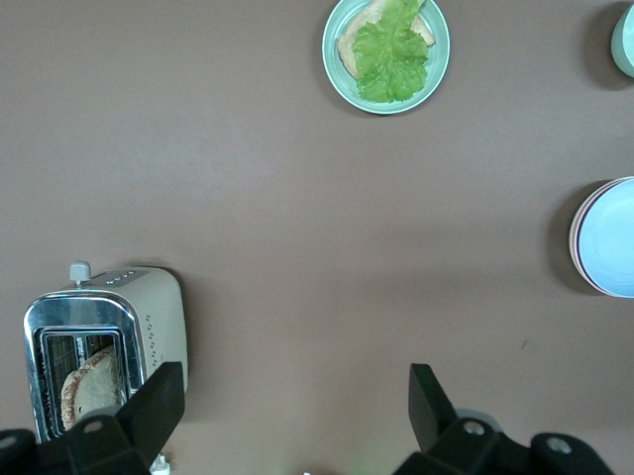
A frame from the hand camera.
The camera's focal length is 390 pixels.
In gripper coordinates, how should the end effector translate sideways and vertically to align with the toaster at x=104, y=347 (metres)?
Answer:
Left by 0.278 m / down by 0.109 m
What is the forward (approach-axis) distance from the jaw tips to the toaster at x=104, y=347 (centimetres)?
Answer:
33.6 cm
